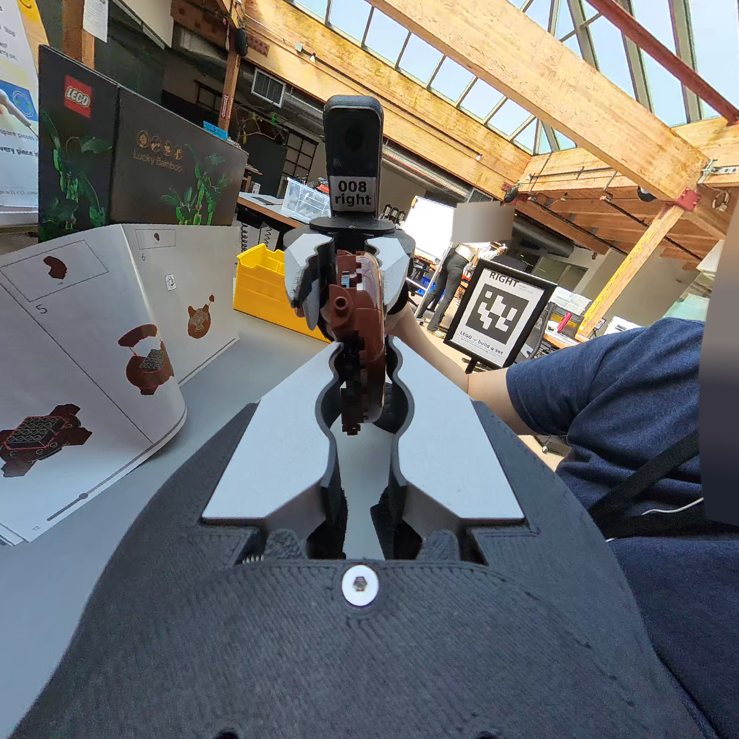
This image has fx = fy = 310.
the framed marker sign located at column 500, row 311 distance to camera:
39 in
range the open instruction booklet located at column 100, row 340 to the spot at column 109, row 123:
6 in
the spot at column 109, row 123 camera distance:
9 in
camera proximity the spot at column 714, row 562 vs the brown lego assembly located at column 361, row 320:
the brown lego assembly located at column 361, row 320
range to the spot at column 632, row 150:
159 in
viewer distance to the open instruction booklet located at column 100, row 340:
10 in
